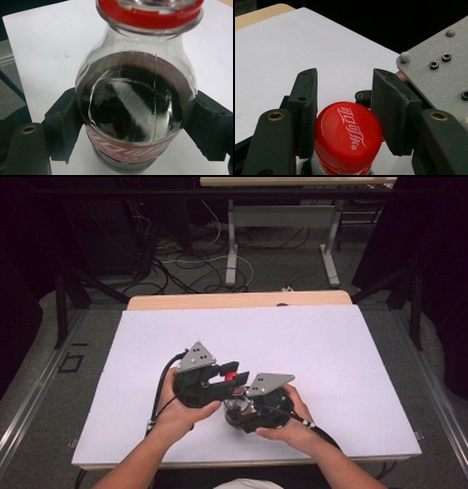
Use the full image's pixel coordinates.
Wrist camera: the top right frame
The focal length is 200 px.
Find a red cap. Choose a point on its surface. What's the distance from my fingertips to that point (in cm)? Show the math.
Where the fingertips would meet: pixel (348, 97), depth ≈ 11.4 cm
Red cap: pixel (348, 141), depth ≈ 8.7 cm
Forward = object depth - fingertip depth = 8.7 - 11.4 = -2.7 cm
Right of the fingertips ≈ -0.2 cm
Down from the fingertips ≈ 1.7 cm
Distance = √(forward² + right² + down²) = √((-2.7)² + (-0.2)² + 1.7²) = 3.2 cm
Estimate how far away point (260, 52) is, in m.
0.436
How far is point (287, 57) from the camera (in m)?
0.440
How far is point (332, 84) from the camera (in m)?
0.404
